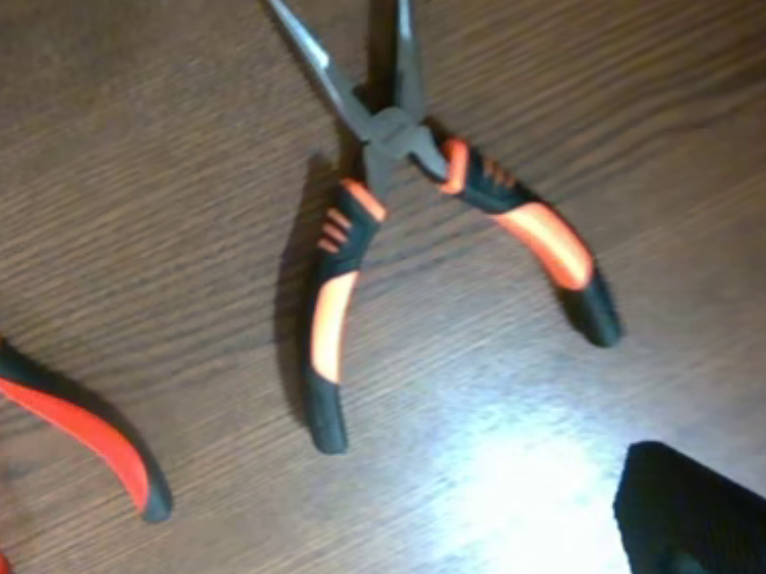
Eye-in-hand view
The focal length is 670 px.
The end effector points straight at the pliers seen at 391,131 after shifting 2.9 cm right and 1.2 cm up.
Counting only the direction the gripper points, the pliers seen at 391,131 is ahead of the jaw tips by 13.5 cm.
